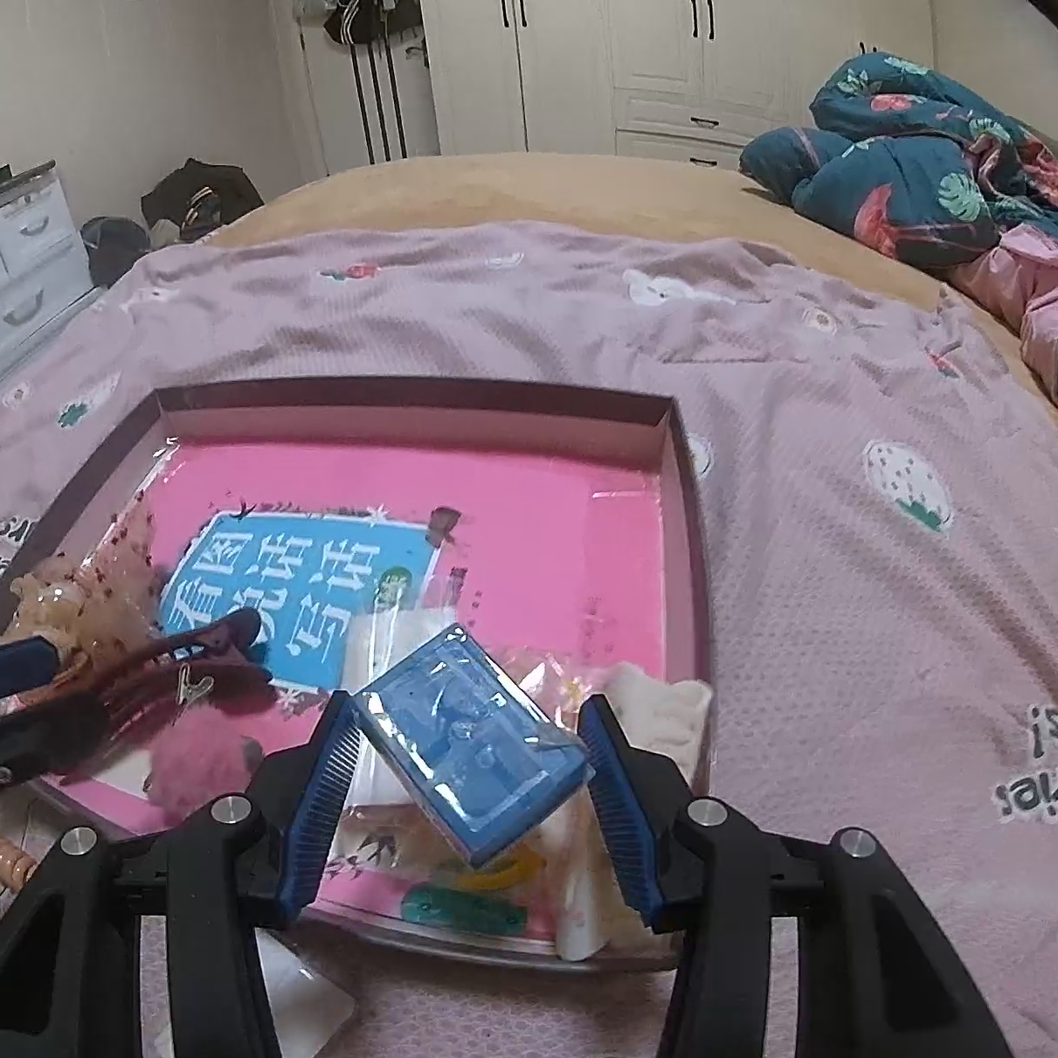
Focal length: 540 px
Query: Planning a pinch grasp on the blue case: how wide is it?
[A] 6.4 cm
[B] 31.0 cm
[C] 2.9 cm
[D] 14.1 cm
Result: C
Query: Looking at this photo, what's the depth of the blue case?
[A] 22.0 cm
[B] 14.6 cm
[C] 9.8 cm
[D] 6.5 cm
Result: C
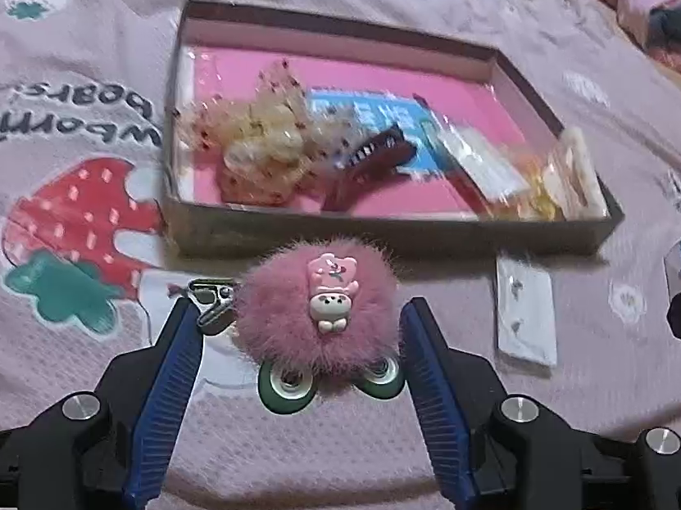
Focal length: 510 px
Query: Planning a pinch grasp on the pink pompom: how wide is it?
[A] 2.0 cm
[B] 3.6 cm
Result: B
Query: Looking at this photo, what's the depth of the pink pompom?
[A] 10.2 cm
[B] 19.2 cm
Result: A
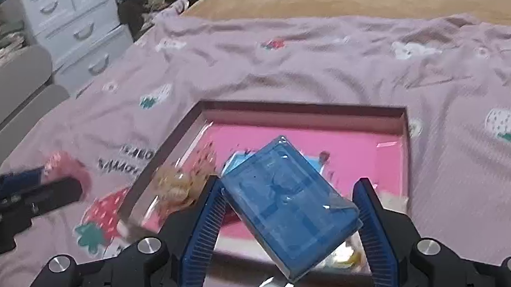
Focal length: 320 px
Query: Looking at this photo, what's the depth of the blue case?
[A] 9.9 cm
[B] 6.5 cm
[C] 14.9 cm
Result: A
